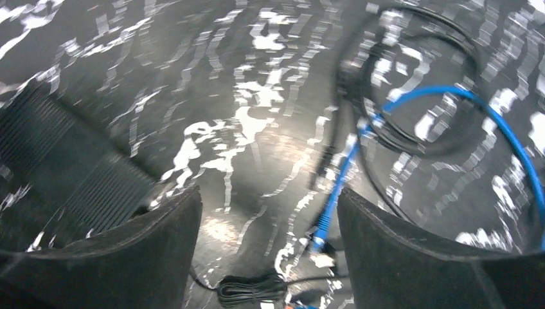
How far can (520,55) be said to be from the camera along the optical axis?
293 mm

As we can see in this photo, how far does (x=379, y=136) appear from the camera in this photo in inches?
10.92

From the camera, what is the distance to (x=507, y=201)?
285 mm

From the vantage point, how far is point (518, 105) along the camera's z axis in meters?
0.290

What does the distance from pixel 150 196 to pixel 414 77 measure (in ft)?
0.946

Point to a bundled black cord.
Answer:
(250,290)

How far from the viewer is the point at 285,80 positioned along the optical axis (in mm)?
277

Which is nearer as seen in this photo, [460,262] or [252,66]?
[460,262]

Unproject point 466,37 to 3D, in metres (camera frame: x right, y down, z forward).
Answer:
(0.203, -0.125, 0.289)

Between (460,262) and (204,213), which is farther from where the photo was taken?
(204,213)

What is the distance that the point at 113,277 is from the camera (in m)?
0.069

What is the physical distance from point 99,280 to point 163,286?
0.040 m

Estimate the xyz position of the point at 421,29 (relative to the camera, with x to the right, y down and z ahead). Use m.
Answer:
(0.155, -0.132, 0.287)

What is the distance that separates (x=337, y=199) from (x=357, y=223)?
0.498ft

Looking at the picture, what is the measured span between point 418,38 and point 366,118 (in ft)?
0.333

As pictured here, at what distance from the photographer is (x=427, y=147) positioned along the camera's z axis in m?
0.281

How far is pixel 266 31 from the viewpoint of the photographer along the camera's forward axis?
278mm
